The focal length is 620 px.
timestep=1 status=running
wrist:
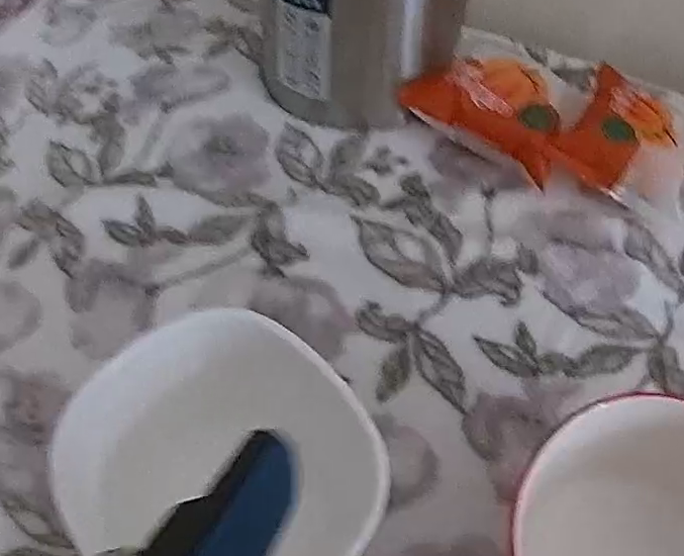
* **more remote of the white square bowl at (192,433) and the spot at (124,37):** The spot at (124,37)
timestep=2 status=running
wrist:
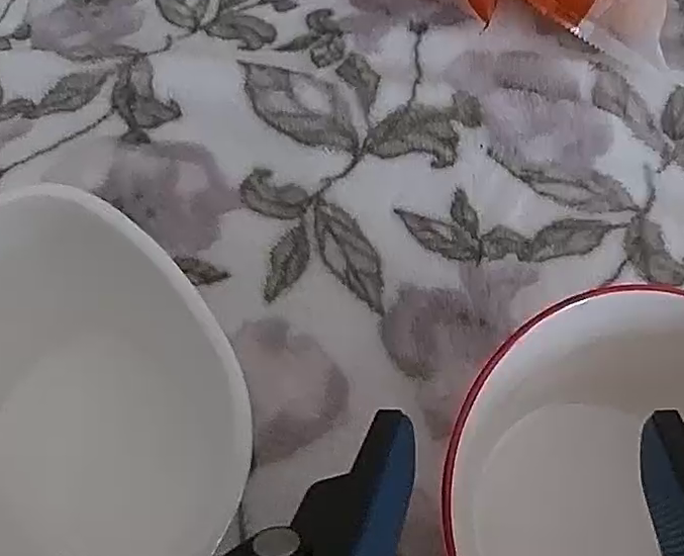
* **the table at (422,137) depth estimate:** 9.1 inches
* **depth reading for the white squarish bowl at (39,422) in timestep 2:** 7.3 inches
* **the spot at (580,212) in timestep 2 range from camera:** 8.8 inches
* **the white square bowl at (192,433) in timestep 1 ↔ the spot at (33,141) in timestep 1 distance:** 9.2 inches
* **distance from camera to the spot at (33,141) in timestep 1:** 14.6 inches
